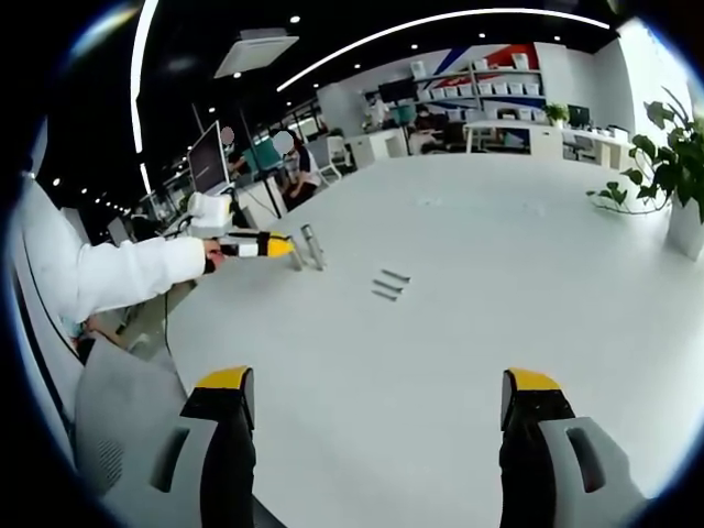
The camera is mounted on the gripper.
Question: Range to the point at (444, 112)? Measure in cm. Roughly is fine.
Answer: 396 centimeters

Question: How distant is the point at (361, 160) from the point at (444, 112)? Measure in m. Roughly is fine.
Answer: 2.52 meters

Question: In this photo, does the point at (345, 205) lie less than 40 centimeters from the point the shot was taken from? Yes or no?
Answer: No

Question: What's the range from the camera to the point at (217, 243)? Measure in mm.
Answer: 324 millimeters

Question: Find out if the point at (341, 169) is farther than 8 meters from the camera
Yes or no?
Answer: No

